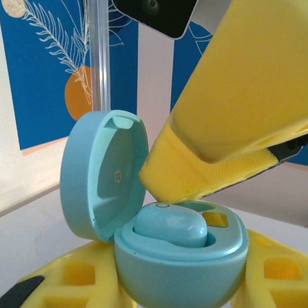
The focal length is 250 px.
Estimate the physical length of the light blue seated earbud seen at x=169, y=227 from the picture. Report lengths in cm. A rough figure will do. 2 cm
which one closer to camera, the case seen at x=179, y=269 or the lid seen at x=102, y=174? the case
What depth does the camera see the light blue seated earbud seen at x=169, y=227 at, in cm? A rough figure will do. 7 cm
